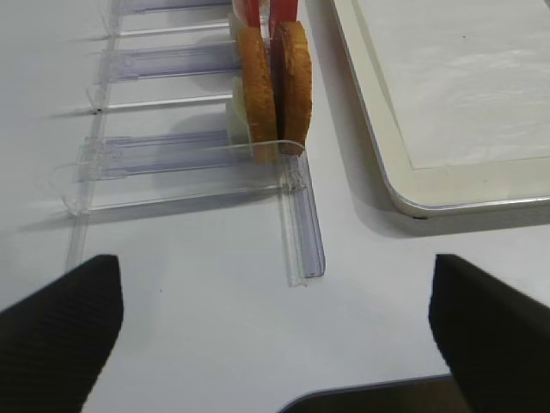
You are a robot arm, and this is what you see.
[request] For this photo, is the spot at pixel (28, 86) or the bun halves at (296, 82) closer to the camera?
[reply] Should be the bun halves at (296, 82).
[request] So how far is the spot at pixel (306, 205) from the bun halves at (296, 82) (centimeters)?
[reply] Roughly 10.1 centimeters in a straight line.
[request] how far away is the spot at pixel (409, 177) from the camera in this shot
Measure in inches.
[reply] The depth is 13.2 inches.
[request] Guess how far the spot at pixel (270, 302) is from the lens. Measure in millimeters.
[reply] The spot at pixel (270, 302) sits about 285 millimeters away.
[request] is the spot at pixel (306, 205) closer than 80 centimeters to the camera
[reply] yep
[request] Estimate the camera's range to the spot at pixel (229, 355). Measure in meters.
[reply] That's 0.267 meters.
